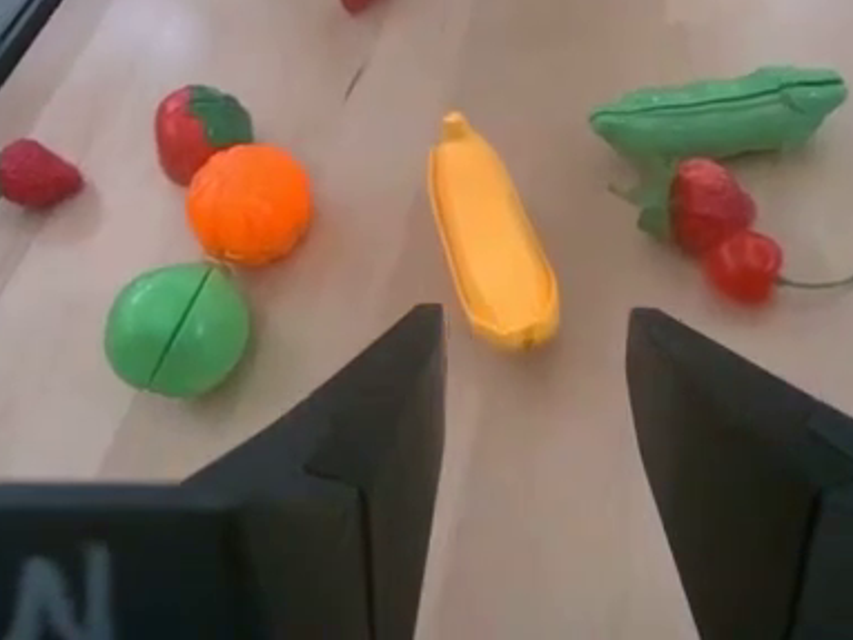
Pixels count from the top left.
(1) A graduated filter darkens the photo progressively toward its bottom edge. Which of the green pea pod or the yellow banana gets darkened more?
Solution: the yellow banana
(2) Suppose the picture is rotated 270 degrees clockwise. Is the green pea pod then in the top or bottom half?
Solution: top
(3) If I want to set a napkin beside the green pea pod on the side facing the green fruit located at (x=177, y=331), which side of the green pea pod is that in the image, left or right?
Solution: left
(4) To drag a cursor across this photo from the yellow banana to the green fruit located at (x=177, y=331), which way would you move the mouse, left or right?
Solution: left
